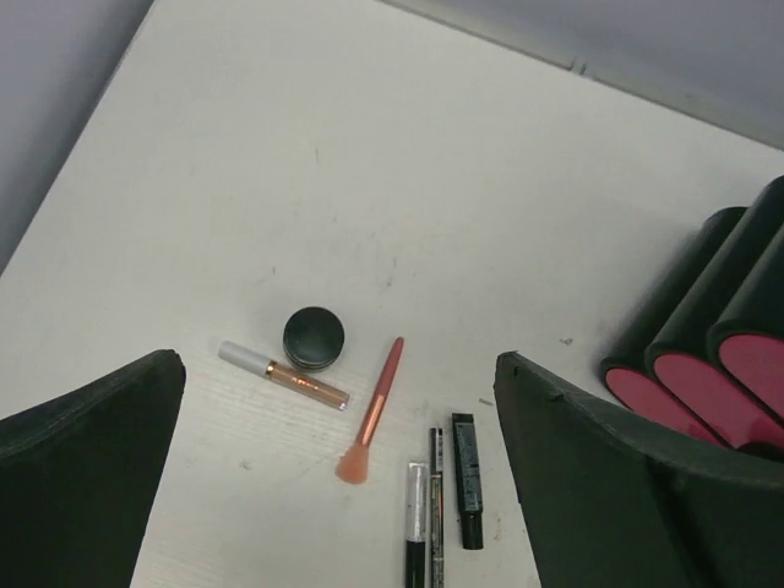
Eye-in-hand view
1. Which side of the white cap at x=244, y=358 do I nudge, left or right, so it ends up closer to the middle of the image?
left
2. If the gripper moved right, as seen from its wrist camera, would that carry it toward the white cap at x=244, y=358?
no
